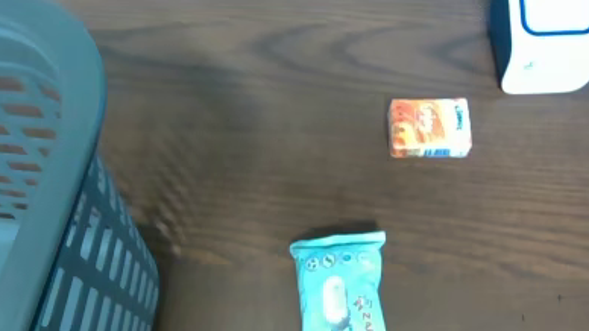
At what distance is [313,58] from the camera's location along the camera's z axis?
0.559 meters

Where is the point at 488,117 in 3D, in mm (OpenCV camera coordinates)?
(198, -48, 516)

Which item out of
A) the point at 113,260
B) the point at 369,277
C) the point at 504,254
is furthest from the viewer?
the point at 504,254

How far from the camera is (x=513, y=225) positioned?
1.514 feet

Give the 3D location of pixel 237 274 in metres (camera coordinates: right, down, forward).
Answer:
(-0.053, 0.100, 0.449)

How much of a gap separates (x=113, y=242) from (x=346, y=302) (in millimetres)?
198

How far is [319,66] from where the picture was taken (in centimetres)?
55.3

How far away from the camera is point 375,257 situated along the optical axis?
0.421 m

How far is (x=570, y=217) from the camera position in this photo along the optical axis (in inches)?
18.22

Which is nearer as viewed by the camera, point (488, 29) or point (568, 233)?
point (568, 233)

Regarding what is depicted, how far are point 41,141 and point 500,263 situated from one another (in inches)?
15.21

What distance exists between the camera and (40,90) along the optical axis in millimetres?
253

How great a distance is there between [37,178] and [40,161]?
35mm

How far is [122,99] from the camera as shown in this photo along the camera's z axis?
21.39 inches

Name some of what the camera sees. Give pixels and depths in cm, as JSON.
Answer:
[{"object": "wipes pack", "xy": [342, 310], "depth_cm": 39.6}, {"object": "orange box", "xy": [430, 129], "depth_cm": 48.0}]

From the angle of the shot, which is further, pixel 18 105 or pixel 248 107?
pixel 248 107

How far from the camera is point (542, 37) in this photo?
1.571ft

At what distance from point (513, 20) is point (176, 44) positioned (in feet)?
1.171
